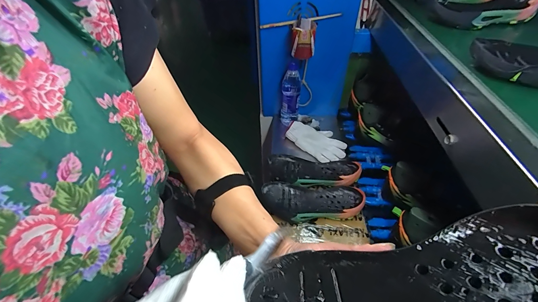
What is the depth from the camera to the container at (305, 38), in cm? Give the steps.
Edge pixels: (304, 17), (300, 59)
Real size parallel to the image plane ≈ 12.1 cm
Size in pixels = sqrt((304 - 300)^2 + (59 - 17)^2) = 42 px
Focal length ≈ 260 px
Distance from the camera = focal length * real size / size in pixels = 260 * 12.1 / 42 = 74.9 cm
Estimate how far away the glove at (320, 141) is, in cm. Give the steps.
Edge pixels: (291, 123), (343, 158)
Real size parallel to the image plane ≈ 20.5 cm
Size in pixels = sqrt((343 - 291)^2 + (158 - 123)^2) = 63 px
Distance from the camera = focal length * real size / size in pixels = 260 * 20.5 / 63 = 84.6 cm
